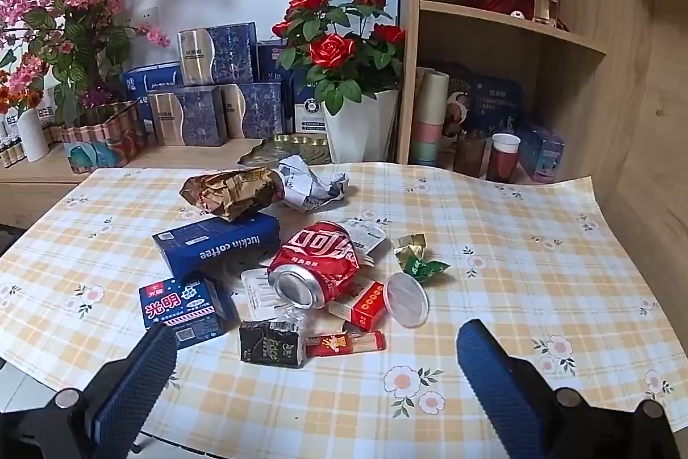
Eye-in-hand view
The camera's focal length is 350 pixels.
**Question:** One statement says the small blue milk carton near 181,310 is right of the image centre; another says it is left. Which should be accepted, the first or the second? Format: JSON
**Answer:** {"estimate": "the second"}

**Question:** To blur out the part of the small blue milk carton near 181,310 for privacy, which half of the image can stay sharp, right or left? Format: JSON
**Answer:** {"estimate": "right"}

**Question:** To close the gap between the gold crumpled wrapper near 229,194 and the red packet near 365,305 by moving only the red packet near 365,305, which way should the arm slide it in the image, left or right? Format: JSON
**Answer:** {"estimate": "left"}

